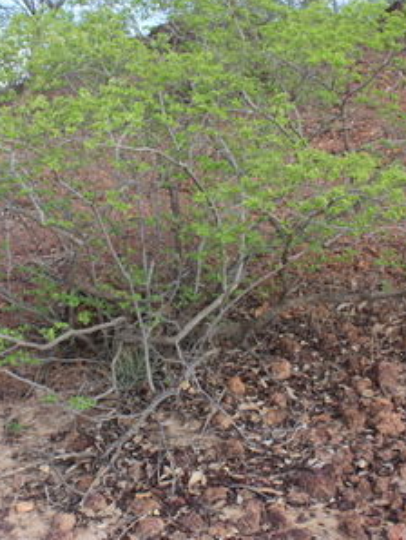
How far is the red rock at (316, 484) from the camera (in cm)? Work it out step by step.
Opposite edges: (298, 482), (338, 482)
Physical size ≈ 19.1 cm
Size in pixels = 338 - 298 = 40 px
Focal length ≈ 680 px
Depth = focal length · physical size / size in pixels = 680 · 19.1 / 40 = 324.7 cm
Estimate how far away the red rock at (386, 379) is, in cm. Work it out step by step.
Opposite edges: (388, 361), (388, 393)
Physical size ≈ 18.9 cm
Size in pixels = 393 - 361 = 32 px
Depth = focal length · physical size / size in pixels = 680 · 18.9 / 32 = 401.6 cm
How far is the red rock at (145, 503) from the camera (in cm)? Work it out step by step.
Opposite edges: (129, 505), (161, 505)
Physical size ≈ 15.3 cm
Size in pixels = 161 - 129 = 32 px
Depth = focal length · physical size / size in pixels = 680 · 15.3 / 32 = 325.1 cm
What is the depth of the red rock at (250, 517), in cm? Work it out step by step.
Opposite edges: (255, 500), (246, 535)
Physical size ≈ 16.7 cm
Size in pixels = √((255 - 246)² + (535 - 500)²) = 36 px
Depth = focal length · physical size / size in pixels = 680 · 16.7 / 36 = 315.4 cm
